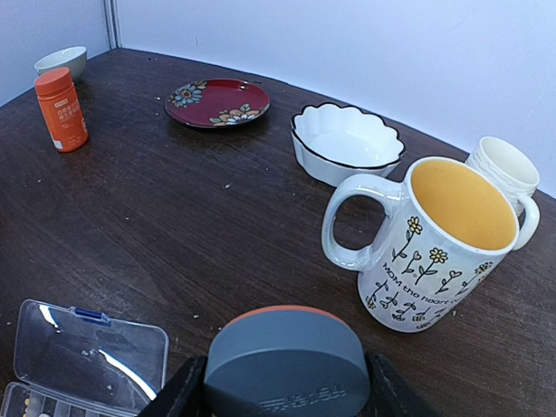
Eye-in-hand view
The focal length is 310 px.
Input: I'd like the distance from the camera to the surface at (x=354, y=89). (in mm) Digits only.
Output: 509
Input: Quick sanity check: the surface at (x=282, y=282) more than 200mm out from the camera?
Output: yes
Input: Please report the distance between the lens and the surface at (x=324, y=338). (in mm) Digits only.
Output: 75
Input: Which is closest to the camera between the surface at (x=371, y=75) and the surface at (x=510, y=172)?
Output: surface at (x=510, y=172)
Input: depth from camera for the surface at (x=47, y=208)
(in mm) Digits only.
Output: 283
